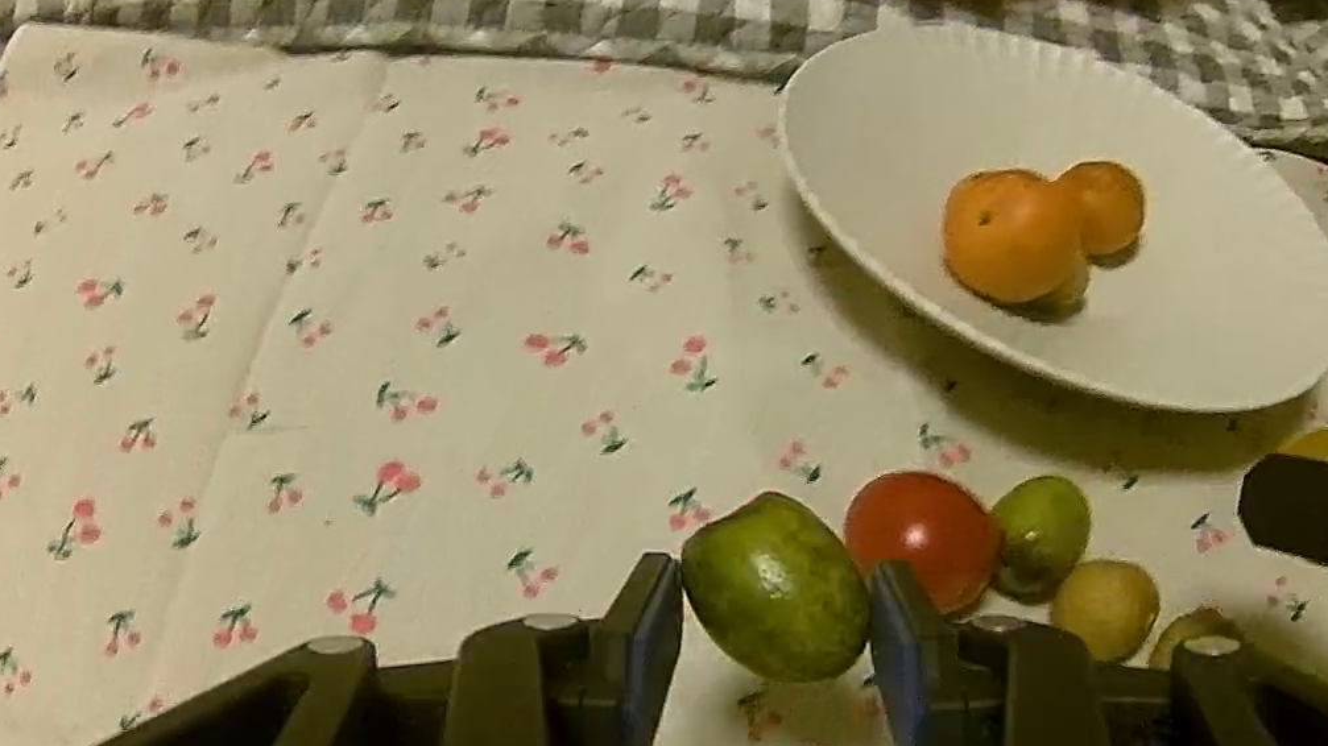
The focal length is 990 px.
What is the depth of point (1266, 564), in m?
0.27
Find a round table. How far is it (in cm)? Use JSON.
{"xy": [261, 306], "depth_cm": 26.7}
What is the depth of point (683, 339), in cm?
28.6
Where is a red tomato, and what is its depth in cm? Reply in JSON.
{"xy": [918, 527], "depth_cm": 22.2}
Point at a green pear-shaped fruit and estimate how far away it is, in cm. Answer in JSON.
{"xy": [776, 584], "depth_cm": 14.7}
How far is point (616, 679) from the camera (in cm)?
10.6
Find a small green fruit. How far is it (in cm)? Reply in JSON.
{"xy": [1039, 534], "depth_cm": 23.9}
